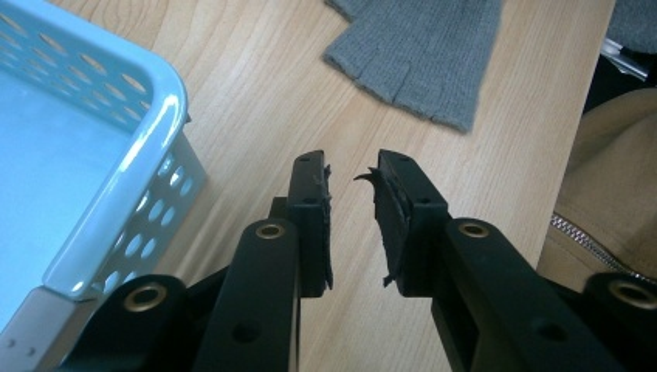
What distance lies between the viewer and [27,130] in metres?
0.17

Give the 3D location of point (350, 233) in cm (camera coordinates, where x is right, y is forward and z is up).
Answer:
(1.1, 17.4, -2.4)

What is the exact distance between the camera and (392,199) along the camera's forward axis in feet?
0.31

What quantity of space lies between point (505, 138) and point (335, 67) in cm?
11.0

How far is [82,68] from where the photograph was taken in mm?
117

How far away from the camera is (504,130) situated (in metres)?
0.20

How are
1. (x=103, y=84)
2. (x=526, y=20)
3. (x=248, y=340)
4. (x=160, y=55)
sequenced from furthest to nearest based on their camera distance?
(x=526, y=20) > (x=160, y=55) > (x=103, y=84) > (x=248, y=340)

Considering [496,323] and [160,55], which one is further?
[160,55]

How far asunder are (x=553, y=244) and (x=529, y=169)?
0.05 m

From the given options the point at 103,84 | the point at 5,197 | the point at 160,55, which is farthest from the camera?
the point at 160,55

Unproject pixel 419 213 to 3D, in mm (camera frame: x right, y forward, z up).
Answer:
(22, 81, -6)

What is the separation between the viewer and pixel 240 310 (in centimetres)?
5.6

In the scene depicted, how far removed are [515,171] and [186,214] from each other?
18.2 centimetres

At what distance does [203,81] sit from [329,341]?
153 mm

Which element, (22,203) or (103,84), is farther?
(22,203)

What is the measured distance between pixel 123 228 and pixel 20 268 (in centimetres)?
11.3

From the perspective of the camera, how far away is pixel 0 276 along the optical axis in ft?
0.49

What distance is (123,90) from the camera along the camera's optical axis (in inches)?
4.67

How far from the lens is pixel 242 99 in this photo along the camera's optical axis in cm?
18.7

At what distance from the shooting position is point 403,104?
7.64 inches

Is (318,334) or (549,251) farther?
(549,251)

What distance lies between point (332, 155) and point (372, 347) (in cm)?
9.9

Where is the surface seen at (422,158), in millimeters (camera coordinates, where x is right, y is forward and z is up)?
(53, 189, 15)
